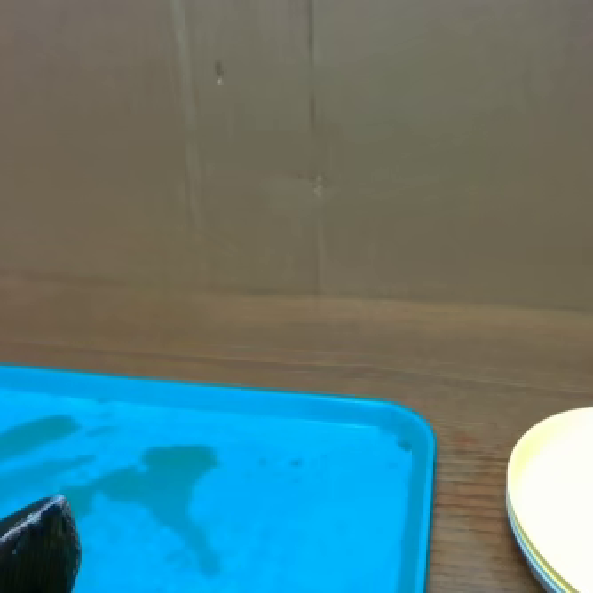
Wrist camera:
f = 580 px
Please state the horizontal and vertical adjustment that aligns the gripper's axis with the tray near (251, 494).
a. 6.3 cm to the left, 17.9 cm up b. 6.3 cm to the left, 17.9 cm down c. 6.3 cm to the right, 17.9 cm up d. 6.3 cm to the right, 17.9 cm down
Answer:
b.
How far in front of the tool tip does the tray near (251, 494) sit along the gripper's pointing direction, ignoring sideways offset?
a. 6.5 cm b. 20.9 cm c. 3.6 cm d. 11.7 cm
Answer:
b.
